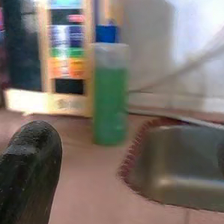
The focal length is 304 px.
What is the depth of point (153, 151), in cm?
61.8
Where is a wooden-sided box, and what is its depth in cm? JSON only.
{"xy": [65, 37], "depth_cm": 55.4}
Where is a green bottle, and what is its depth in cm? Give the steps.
Position in the image: (109, 93)
Edge pixels: (110, 144), (111, 26)
Span in pixels = √((111 - 110)² + (144 - 26)²) = 118 px
Physical span ≈ 19.4 cm
Distance from the camera = focal length · physical span / span in pixels = 304 · 19.4 / 118 = 50.0 cm
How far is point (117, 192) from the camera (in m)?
0.38
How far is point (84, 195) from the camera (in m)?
0.38
